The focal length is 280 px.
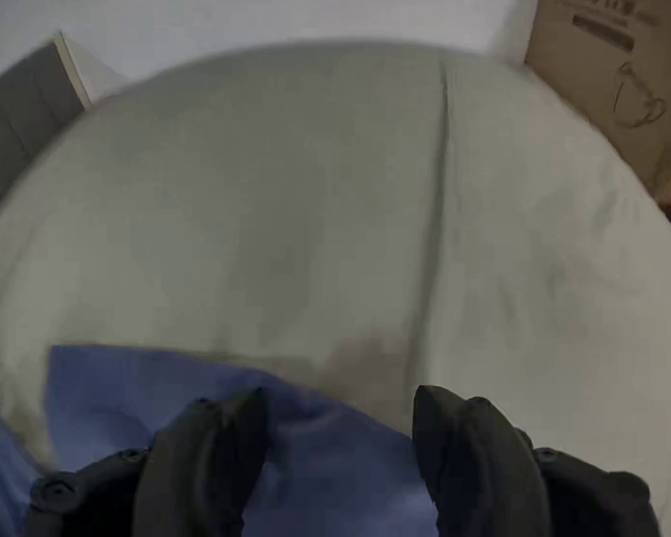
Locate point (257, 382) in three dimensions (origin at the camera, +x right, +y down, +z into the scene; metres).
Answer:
(-0.038, 0.055, 0.123)

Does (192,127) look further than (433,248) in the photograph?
Yes

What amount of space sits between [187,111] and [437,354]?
0.393 meters

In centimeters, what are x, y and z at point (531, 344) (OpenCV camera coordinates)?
(11.0, 4.2, 12.5)

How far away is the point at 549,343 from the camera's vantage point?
12.4cm

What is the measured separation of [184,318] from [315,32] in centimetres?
73.1

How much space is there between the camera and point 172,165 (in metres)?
0.226

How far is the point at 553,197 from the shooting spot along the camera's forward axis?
18.8cm

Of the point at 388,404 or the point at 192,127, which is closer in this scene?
the point at 388,404

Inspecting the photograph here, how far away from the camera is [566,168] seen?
21.2cm

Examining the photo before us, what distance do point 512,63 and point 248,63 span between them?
1.876 feet

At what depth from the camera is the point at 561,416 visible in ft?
0.334

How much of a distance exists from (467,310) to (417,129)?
18.3cm

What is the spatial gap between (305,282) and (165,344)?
0.089 m

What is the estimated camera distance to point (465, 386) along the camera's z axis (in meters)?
0.117

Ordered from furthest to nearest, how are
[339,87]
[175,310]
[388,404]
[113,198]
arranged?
[339,87] > [113,198] > [175,310] > [388,404]

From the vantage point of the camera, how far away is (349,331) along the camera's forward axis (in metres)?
0.136

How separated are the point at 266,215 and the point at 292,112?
0.154 m

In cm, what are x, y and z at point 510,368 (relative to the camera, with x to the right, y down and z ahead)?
(9.1, 5.2, 11.9)

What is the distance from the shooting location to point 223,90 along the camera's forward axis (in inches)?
12.80

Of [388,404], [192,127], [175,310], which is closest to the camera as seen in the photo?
[388,404]

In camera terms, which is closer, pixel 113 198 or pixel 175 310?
pixel 175 310

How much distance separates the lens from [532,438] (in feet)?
0.323
